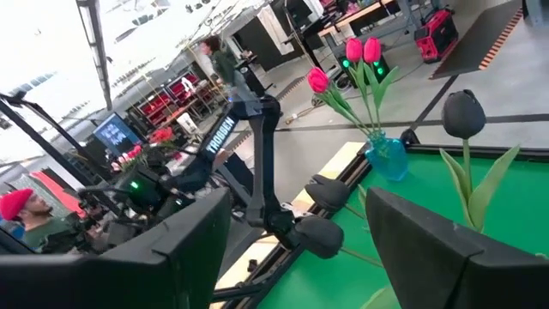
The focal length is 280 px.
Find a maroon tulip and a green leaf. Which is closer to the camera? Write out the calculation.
Maroon tulip: pixel (372, 46), depth ≈ 54.1 cm
Green leaf: pixel (481, 196), depth ≈ 25.8 cm
Compare the depths: 25.8 < 54.1
Closer: green leaf
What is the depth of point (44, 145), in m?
1.54
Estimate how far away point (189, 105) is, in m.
4.60
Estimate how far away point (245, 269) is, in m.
0.74
